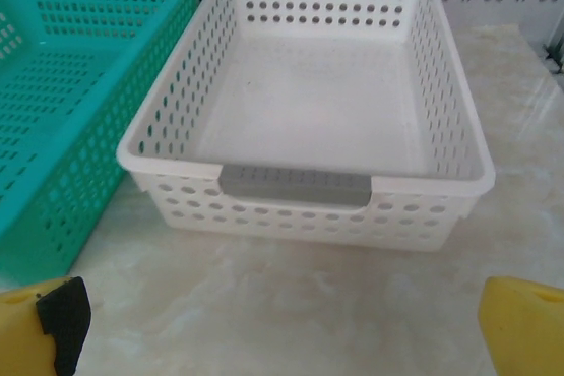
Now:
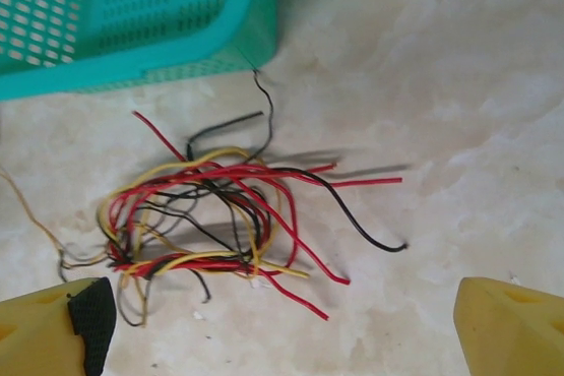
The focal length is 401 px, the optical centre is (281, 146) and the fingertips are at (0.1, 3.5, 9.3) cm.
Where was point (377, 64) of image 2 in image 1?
[158, 329]
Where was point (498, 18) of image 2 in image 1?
[282, 318]
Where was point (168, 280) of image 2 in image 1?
out of view
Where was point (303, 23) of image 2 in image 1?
[107, 259]
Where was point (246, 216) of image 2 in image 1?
out of view
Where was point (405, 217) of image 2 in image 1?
out of view
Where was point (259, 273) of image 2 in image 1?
out of view
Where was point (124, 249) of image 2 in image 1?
out of view
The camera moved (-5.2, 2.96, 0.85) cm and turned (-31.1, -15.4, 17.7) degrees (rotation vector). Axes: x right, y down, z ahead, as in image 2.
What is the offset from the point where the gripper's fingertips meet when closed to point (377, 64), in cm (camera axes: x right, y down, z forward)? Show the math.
Match in image 1: (158, 329)
Lens distortion: small
Without the rotation = (158, 329) rotated by (31.1, 15.4, -17.7) degrees = (298, 109)
Disparity in x = 298 - 377 = -79 px
Pixels from centre = 298 - 281 = 17 px
Depth = (focal length * move right - pixels from centre * move ahead) / disparity = (401 * (-5.2) - 17 * 0.85) / (-79) = (-2085.2 - 14.45) / (-79) = -2099.65 / (-79) = 26.6 cm
Right of the camera = (x - centre x) * depth / focal length = (377 - 281) * 26.6 / 401 = 6.4 cm
Down from the camera = (y - centre y) * depth / focal length = (64 - 146) * 26.6 / 401 = -5.4 cm
Offset = (right, down, depth) - fingertips = (6.4, -5.4, 26.6) - (0.1, 3.5, 9.3) = (6.3, -8.9, 17.3) cm
Is that point where the fingertips would close? no
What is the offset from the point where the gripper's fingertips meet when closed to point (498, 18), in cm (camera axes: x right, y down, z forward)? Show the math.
Match in image 1: (282, 318)
Lens distortion: small
Without the rotation = (282, 318) rotated by (31.1, 15.4, -17.7) degrees = (408, 70)
Disparity in x = 408 - 498 = -90 px
Pixels from centre = 408 - 281 = 127 px
Depth = (focal length * move right - pixels from centre * move ahead) / disparity = (401 * (-5.2) - 127 * 0.85) / (-90) = (-2085.2 - 107.95) / (-90) = -2193.15 / (-90) = 24.4 cm
Right of the camera = (x - centre x) * depth / focal length = (498 - 281) * 24.4 / 401 = 13.2 cm
Down from the camera = (y - centre y) * depth / focal length = (18 - 146) * 24.4 / 401 = -7.8 cm
Offset = (right, down, depth) - fingertips = (13.2, -7.8, 24.4) - (0.1, 3.5, 9.3) = (13.1, -11.3, 15.1) cm
Is that point where the fingertips would close? no
